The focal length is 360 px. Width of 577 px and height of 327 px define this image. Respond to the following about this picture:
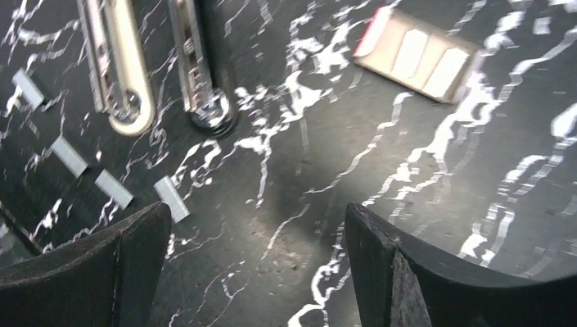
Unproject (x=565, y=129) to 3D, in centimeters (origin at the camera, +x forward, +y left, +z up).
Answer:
(23.7, -18.1, 2.2)

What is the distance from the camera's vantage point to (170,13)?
0.826 feet

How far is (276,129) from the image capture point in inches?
10.43

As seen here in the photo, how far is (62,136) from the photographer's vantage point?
0.290m

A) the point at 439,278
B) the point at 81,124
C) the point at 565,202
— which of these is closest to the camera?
the point at 439,278

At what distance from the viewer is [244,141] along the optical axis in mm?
268

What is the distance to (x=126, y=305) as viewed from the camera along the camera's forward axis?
10.1 centimetres

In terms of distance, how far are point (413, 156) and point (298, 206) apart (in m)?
0.088

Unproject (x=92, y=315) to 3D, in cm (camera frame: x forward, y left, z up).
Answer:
(8.3, 4.7, -3.7)

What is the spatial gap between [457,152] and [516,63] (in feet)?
0.230

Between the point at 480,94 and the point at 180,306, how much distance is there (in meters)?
0.269

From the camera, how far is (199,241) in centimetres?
27.1

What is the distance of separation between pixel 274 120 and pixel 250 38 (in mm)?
65

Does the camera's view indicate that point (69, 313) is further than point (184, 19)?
No

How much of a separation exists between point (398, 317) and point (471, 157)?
188mm

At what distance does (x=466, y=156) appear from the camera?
0.246 meters

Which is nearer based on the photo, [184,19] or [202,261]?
[184,19]

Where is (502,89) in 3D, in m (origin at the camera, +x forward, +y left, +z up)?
(0.243, -0.144, 0.049)

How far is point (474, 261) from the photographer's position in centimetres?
24.3

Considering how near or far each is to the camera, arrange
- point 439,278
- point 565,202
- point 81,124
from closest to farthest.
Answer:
1. point 439,278
2. point 565,202
3. point 81,124

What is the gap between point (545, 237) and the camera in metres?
0.237

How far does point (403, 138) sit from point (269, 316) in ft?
0.533
